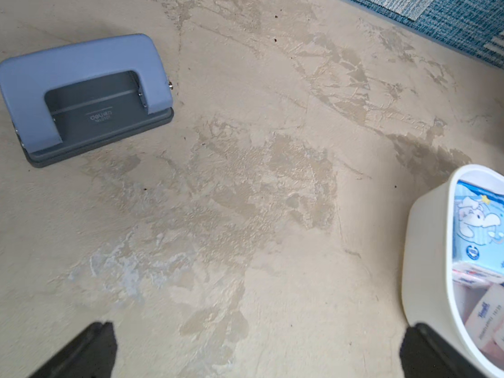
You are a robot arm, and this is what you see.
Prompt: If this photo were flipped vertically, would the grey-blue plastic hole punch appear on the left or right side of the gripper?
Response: left

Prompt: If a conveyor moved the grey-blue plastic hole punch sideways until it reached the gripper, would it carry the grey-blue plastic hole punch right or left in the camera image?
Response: right

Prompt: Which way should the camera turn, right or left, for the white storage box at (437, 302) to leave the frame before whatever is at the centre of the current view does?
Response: left

